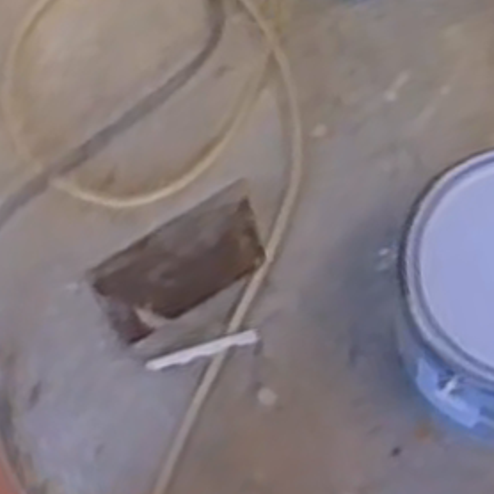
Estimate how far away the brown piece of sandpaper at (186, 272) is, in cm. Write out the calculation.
Edges: (104, 310), (256, 220)
True size: about 12.9 cm
Size in the image = sqrt((256 - 104)^2 + (310 - 220)^2) = 177 px
Focal length: about 1320 px
Distance = focal length * true size / size in the image = 1320 * 12.9 / 177 = 96.2 cm
